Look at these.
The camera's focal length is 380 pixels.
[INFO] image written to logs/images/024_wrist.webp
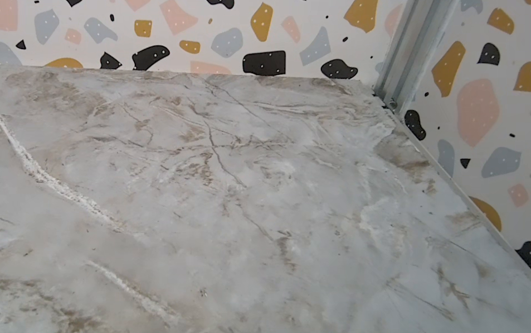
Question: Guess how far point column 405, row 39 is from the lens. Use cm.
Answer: approx. 51.0 centimeters

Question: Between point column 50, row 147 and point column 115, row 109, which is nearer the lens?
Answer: point column 50, row 147

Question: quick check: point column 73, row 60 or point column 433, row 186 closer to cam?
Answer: point column 433, row 186

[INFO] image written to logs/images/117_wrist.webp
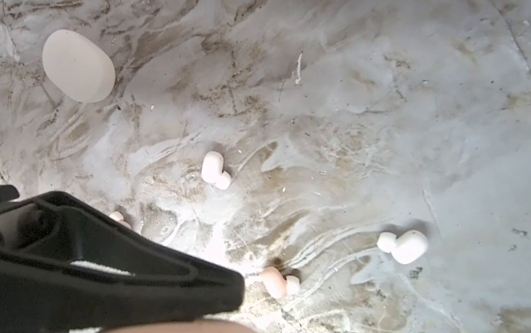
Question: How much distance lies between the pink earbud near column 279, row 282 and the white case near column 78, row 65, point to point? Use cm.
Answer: approx. 21.1 centimeters

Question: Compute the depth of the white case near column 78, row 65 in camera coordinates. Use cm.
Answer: approx. 26.2 centimeters

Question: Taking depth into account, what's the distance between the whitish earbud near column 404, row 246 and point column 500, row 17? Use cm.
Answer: approx. 13.2 centimeters

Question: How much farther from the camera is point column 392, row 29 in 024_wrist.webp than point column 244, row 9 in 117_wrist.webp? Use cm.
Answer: 25.5 centimeters

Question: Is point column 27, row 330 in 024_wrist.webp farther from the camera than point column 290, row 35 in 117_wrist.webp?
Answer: no

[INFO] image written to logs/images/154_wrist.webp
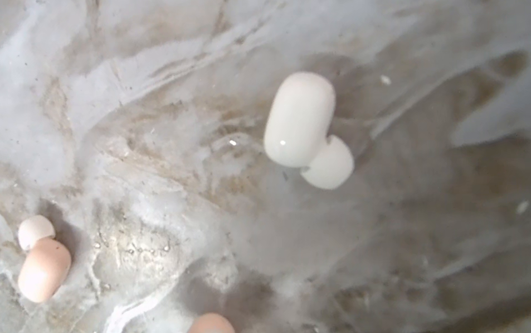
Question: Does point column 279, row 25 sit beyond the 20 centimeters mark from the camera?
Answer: no

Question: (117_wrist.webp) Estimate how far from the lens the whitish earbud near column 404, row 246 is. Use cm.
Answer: approx. 25.6 centimeters

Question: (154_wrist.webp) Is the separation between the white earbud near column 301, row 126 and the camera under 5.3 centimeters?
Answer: no

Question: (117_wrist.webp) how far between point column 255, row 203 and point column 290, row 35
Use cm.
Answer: approx. 11.1 centimeters

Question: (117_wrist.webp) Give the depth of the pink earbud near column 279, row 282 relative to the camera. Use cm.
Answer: approx. 27.0 centimeters

